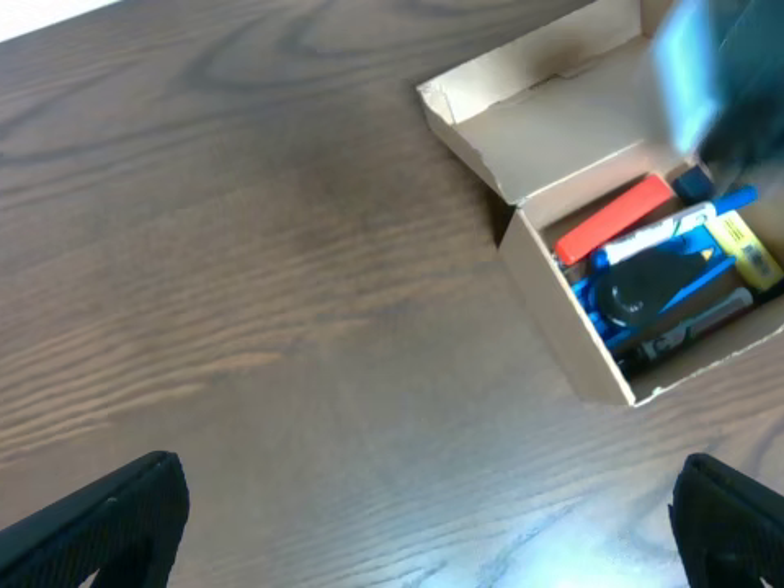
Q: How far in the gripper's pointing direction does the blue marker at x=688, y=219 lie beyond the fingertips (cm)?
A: 29.1 cm
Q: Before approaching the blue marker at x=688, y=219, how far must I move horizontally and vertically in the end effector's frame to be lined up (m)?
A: Right 0.188 m, down 0.046 m
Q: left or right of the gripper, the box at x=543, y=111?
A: Right
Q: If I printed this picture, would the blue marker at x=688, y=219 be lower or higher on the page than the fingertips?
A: Higher
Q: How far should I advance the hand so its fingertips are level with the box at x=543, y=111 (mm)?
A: 333 mm
